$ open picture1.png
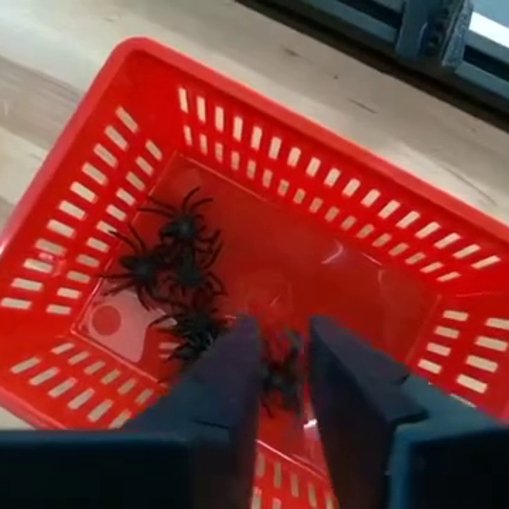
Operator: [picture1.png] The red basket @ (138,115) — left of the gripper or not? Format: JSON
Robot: {"answer": true}
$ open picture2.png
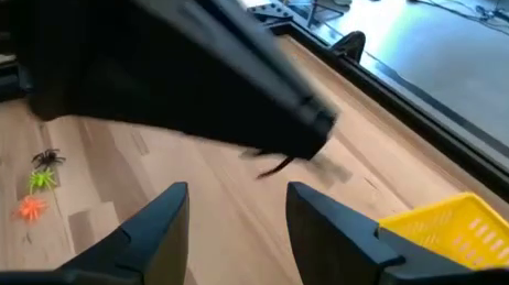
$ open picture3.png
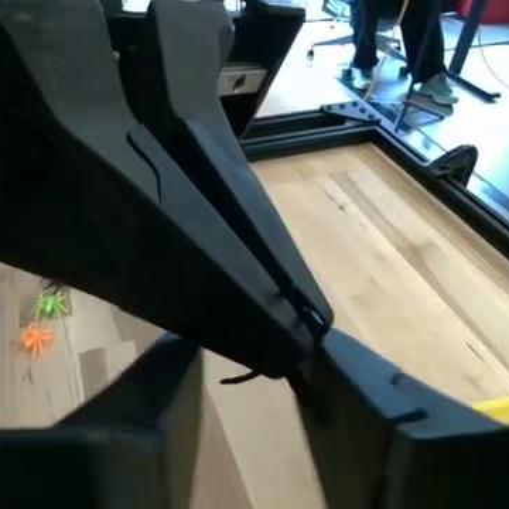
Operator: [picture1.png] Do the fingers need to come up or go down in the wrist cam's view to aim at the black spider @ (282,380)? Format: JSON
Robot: {"answer": "down"}
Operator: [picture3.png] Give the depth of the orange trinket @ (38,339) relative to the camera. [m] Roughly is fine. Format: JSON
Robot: {"answer_m": 0.37}
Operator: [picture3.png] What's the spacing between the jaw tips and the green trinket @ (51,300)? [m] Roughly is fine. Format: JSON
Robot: {"answer_m": 0.33}
